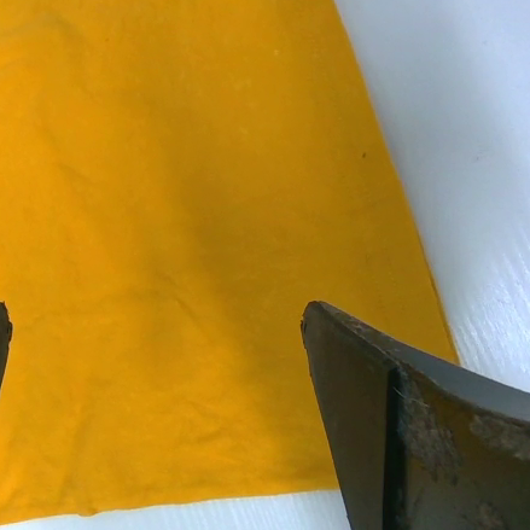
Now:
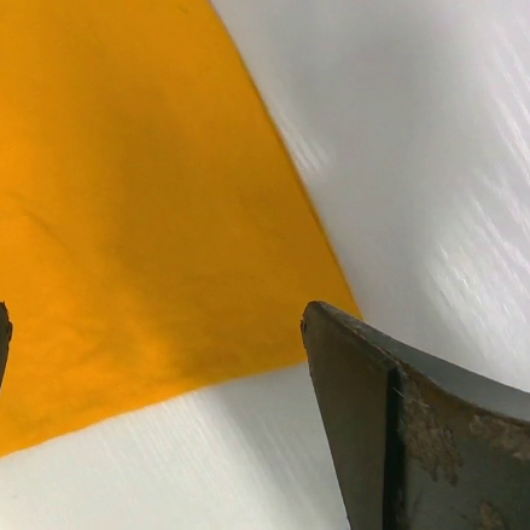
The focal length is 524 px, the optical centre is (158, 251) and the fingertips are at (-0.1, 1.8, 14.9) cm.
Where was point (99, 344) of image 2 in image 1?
[220, 429]
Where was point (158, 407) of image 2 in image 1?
[266, 499]
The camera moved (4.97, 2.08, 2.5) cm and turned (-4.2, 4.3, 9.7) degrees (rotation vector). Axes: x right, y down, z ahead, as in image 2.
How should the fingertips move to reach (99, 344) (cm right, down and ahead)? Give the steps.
Match in image 1: (220, 429)
Lens distortion: small
Without the rotation = (220, 429) rotated by (4.2, -4.3, -9.7) degrees = (205, 377)
Parallax in x = 205 - 99 = 106 px
Pixels from centre = 205 - 158 = 47 px
Depth = (focal length × move right - pixels from centre × move ahead) / parallax = (524 × 4.97 - 47 × 2.5) / 106 = (2604.28 - 117.5) / 106 = 2486.78 / 106 = 23.5 cm
Right of the camera = (x - centre x) × depth / focal length = (99 - 158) × 23.5 / 524 = -2.6 cm
Down from the camera = (y - centre y) × depth / focal length = (344 - 251) × 23.5 / 524 = 4.2 cm
Offset = (right, down, depth) - fingertips = (-2.6, 4.2, 23.5) - (-0.1, 1.8, 14.9) = (-2.5, 2.4, 8.6) cm
Would the fingertips close on that exact spot? no
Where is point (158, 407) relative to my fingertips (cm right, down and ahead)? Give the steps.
Match in image 1: (266, 499)
Lens distortion: small
Without the rotation = (266, 499) rotated by (4.2, -4.3, -9.7) degrees = (258, 433)
Parallax in x = 258 - 158 = 100 px
Pixels from centre = 258 - 158 = 100 px
Depth = (focal length × move right - pixels from centre × move ahead) / parallax = (524 × 4.97 - 100 × 2.5) / 100 = (2604.28 - 250) / 100 = 2354.28 / 100 = 23.5 cm
Right of the camera = (x - centre x) × depth / focal length = (158 - 158) × 23.5 / 524 = 0.0 cm
Down from the camera = (y - centre y) × depth / focal length = (407 - 251) × 23.5 / 524 = 7.0 cm
Offset = (right, down, depth) - fingertips = (0.0, 7.0, 23.5) - (-0.1, 1.8, 14.9) = (0.1, 5.2, 8.6) cm
Would the fingertips close on that exact spot? no
